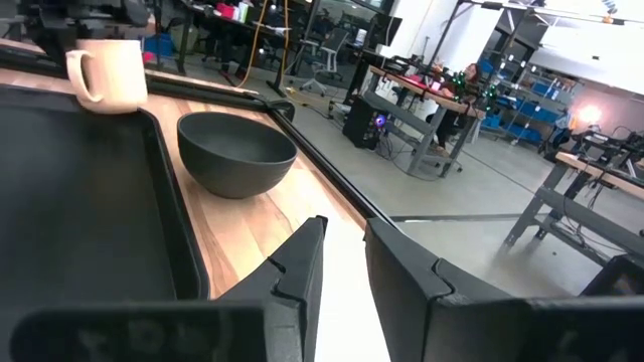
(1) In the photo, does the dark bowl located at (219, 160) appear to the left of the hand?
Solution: Yes
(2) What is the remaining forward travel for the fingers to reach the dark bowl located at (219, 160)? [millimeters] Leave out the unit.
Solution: 234
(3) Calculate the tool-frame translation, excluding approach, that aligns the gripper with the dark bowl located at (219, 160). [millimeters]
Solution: 116 to the left, 44 down
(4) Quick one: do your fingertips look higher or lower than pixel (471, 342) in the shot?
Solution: Higher
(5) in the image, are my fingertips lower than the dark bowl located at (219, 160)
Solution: Yes
